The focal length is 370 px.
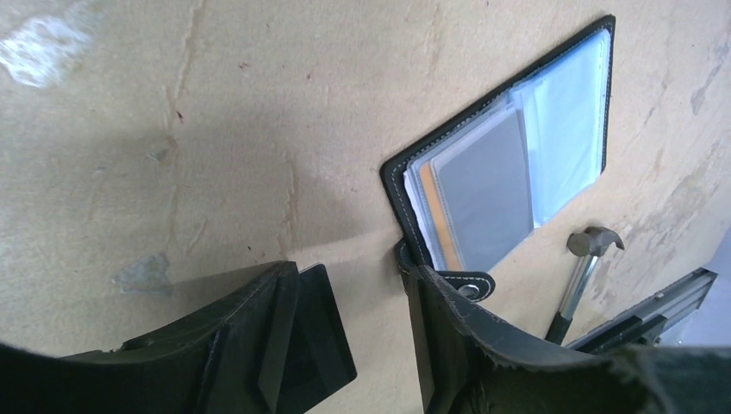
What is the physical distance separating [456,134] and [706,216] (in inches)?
19.91

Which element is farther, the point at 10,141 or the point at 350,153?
the point at 350,153

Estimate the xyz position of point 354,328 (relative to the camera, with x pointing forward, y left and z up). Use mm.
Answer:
(188, 8, -60)

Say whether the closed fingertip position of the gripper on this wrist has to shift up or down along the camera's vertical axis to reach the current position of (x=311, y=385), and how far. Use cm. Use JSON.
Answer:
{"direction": "down", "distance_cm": 6.4}

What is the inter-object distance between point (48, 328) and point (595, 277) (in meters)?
0.39

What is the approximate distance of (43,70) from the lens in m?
0.09

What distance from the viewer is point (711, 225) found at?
50.9 centimetres

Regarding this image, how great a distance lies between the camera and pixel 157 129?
0.11m

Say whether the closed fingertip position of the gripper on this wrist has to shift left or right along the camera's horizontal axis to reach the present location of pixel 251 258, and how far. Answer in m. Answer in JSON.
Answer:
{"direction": "left", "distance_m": 0.038}

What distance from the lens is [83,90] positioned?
0.310 ft

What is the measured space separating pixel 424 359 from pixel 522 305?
0.20m

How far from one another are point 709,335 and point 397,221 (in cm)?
78.9

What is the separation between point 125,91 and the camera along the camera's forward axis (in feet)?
0.33

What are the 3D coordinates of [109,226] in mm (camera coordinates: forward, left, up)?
(110, 79, -5)

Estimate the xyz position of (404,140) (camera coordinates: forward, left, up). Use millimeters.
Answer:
(158, -14, 30)

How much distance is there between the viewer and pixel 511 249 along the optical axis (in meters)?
0.22

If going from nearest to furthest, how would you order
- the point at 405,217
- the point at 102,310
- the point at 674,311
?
1. the point at 102,310
2. the point at 405,217
3. the point at 674,311

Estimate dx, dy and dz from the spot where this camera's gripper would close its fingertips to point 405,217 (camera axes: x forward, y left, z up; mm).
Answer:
(22, -24, 21)

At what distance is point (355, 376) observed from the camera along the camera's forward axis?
202 millimetres

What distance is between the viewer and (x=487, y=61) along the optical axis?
166 mm

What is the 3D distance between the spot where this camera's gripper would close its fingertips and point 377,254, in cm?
3.0

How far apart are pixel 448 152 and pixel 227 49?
0.10 metres

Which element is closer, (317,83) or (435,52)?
(317,83)

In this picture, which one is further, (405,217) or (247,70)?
(405,217)

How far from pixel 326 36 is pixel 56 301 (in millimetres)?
117

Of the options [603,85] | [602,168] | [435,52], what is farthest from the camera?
[602,168]

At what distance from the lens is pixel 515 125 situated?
177 mm
